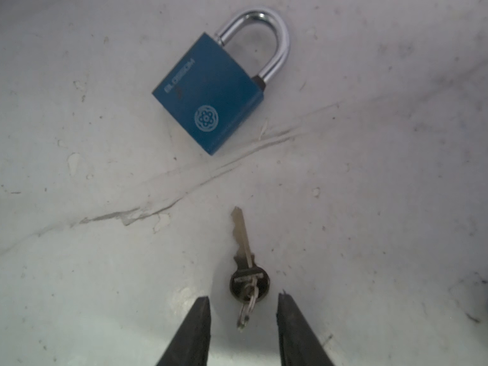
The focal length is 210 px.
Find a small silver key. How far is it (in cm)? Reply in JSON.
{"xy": [246, 260], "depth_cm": 10.4}
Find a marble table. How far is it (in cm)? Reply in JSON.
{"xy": [39, 198], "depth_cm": 11.3}
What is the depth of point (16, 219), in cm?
11.4
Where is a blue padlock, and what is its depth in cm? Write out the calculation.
Location: (209, 96)
Edges: (196, 41), (262, 100)
Size in the image = √((262 - 196)² + (100 - 41)²) = 89 px
True size ≈ 3.7 cm
Depth = focal length · true size / size in the image = 210 · 3.7 / 89 = 8.7 cm
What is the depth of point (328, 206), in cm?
10.0
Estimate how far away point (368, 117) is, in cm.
9.8
